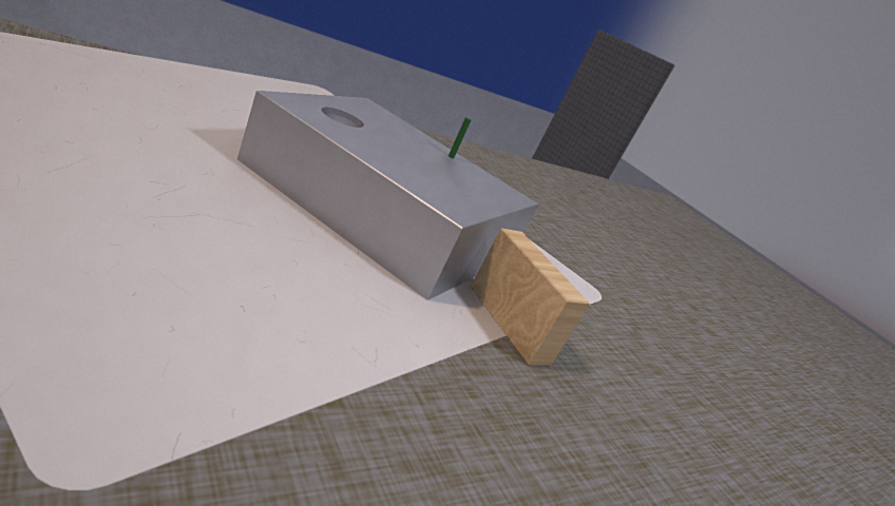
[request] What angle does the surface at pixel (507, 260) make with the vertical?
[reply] 0 degrees
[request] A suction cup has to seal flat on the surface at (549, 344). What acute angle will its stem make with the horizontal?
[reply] 0 degrees
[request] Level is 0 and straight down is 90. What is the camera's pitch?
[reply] 24 degrees
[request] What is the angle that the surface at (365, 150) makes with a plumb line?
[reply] 90 degrees
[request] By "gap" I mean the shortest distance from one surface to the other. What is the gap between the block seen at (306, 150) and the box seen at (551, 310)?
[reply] 6 mm
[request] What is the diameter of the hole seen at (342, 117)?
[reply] 32 mm
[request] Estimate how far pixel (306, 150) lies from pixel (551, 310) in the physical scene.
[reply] 190 mm
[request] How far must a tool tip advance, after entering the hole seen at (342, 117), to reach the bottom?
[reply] 4 mm
